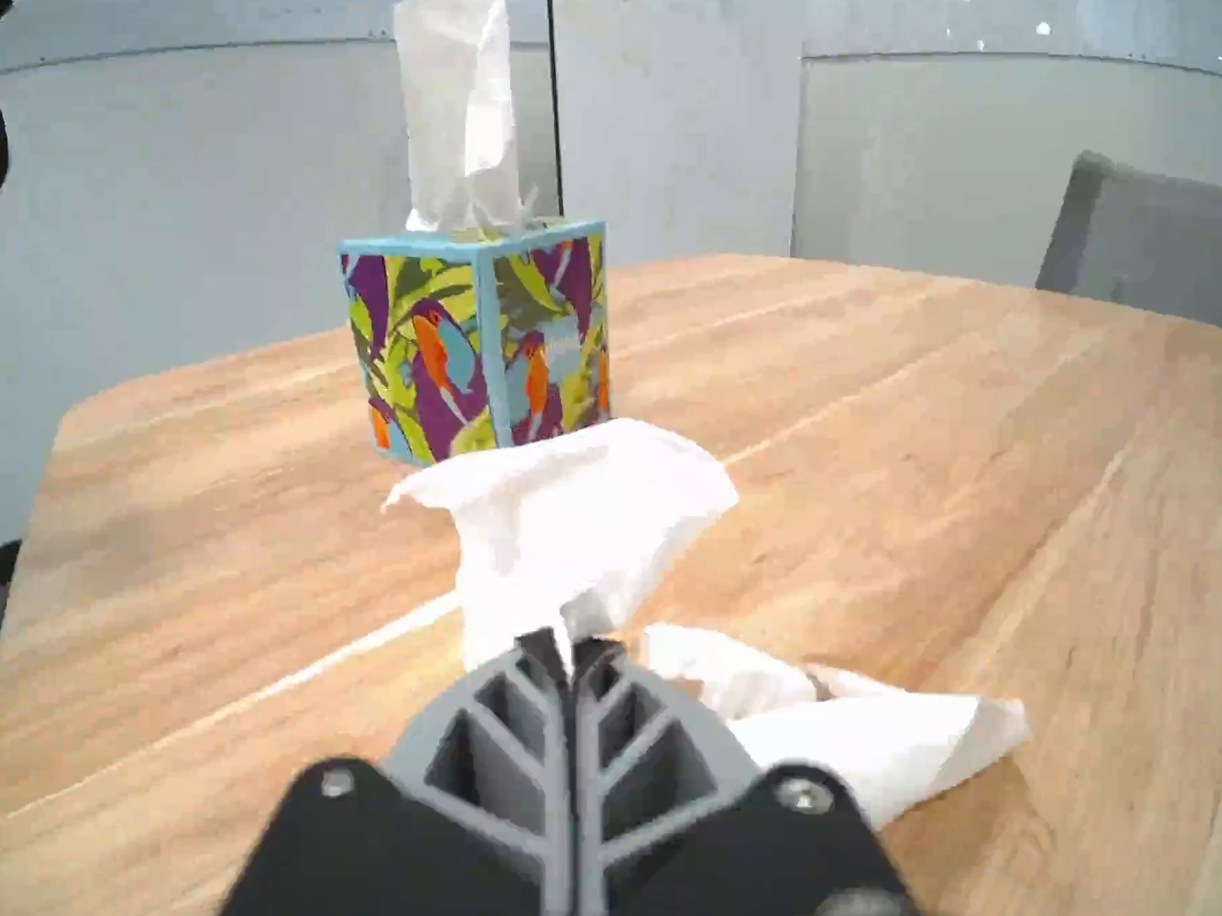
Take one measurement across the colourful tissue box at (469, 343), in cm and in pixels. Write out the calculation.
True span ~ 14.7 cm
Endpoints: (357, 353), (607, 333)
Span in the image = sqrt((607 - 357)**2 + (353 - 333)**2) = 251 px
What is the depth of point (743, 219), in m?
2.568
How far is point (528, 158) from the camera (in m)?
2.214
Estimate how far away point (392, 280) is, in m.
0.344
